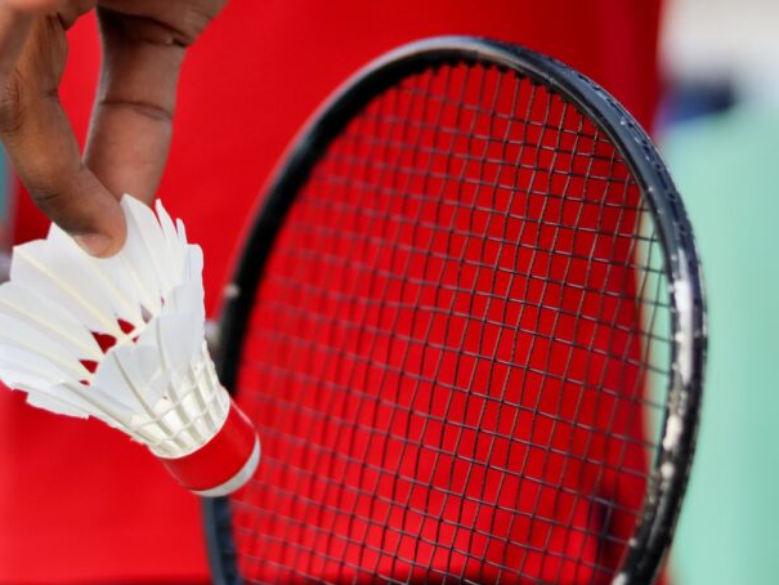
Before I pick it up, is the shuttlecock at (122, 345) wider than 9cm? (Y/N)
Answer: N
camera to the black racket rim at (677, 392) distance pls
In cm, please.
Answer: 48.1cm
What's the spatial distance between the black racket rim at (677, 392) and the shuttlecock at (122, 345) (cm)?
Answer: 14.6cm
